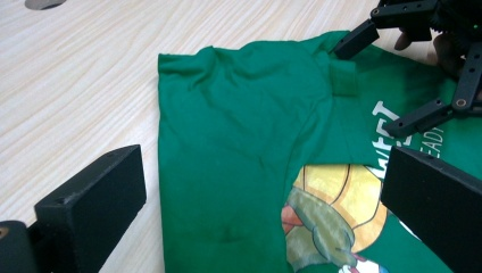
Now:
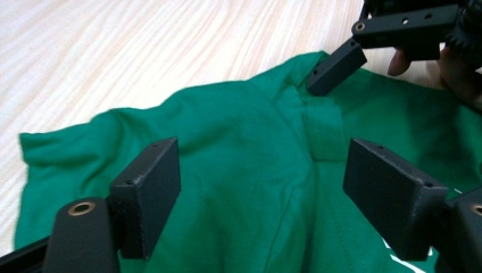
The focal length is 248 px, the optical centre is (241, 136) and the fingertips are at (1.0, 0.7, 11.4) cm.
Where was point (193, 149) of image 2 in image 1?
[258, 76]
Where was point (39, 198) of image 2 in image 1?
[168, 89]
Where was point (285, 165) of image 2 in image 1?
[314, 89]
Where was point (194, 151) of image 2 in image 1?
[259, 77]
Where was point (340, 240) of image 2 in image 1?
[344, 137]
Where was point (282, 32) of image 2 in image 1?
[321, 18]
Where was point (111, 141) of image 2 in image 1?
[210, 64]
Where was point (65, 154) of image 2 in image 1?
[185, 66]
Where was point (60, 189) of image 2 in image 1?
[180, 86]
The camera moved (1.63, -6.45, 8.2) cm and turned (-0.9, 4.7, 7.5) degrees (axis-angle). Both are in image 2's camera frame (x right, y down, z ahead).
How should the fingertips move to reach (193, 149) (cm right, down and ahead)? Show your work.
Match in image 1: (258, 76)
Lens distortion: small
With the camera's turn undone = (258, 76) rotated by (0.9, -4.7, -7.5) degrees = (229, 72)
Disparity in y = 72 - 149 = -77 px
Pixels from centre = 72 - 136 = -64 px
Depth = (focal length * move down - pixels from centre * move ahead) / disparity = (248 * (-6.45) - (-64) * 8.2) / (-77) = (-1599.6 - (-524.8)) / (-77) = -1074.8 / (-77) = 14.0 cm
Right of the camera = (x - centre x) * depth / focal length = (193 - 241) * 14.0 / 248 = -2.7 cm
Down from the camera = (y - centre y) * depth / focal length = (149 - 136) * 14.0 / 248 = 0.7 cm
Offset = (right, down, depth) - fingertips = (-2.7, 0.7, 14.0) - (1.0, 0.7, 11.4) = (-3.7, 0.0, 2.6) cm
Is that point where the fingertips would close? no
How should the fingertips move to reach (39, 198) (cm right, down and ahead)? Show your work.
Match in image 1: (168, 89)
Lens distortion: small
With the camera's turn undone = (168, 89) rotated by (0.9, -4.7, -7.5) degrees = (139, 95)
Disparity in y = 95 - 198 = -103 px
Pixels from centre = 95 - 136 = -41 px
Depth = (focal length * move down - pixels from centre * move ahead) / disparity = (248 * (-6.45) - (-41) * 8.2) / (-103) = (-1599.6 - (-336.2)) / (-103) = -1263.4 / (-103) = 12.3 cm
Right of the camera: about -10.2 cm
Down from the camera: about 3.1 cm
Offset = (right, down, depth) - fingertips = (-10.2, 3.1, 12.3) - (1.0, 0.7, 11.4) = (-11.2, 2.4, 0.9) cm
Is that point where the fingertips would close? no
